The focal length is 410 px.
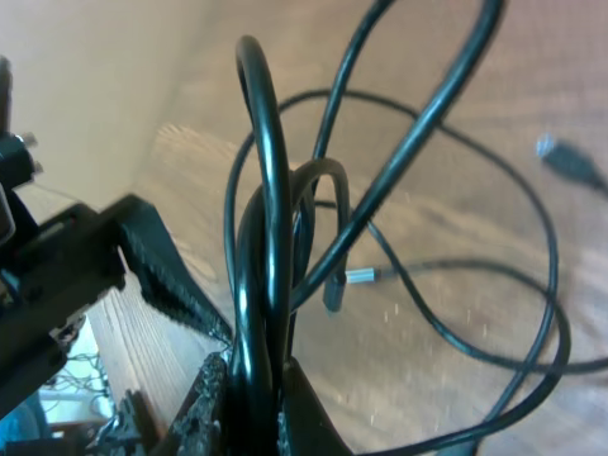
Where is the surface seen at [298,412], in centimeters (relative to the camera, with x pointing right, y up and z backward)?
(-0.1, -2.9, -6.6)

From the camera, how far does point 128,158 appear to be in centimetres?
83.3

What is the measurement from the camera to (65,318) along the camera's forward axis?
198 mm

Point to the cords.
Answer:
[272,215]

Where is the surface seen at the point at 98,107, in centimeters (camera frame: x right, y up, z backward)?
(-40.5, 23.8, -77.1)

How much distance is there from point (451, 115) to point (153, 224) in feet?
0.82

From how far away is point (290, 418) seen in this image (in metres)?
0.06

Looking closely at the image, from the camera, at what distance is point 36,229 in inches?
7.18

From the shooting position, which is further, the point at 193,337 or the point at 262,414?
the point at 193,337

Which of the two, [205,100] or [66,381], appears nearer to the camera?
[205,100]

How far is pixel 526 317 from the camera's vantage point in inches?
9.94

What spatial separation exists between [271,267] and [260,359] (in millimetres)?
16

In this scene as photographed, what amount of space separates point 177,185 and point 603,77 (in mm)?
578

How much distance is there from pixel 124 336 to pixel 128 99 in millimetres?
469

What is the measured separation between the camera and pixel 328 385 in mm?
333

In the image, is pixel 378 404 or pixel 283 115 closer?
pixel 378 404

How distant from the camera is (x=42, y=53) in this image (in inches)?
27.21

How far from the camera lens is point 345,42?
471 mm
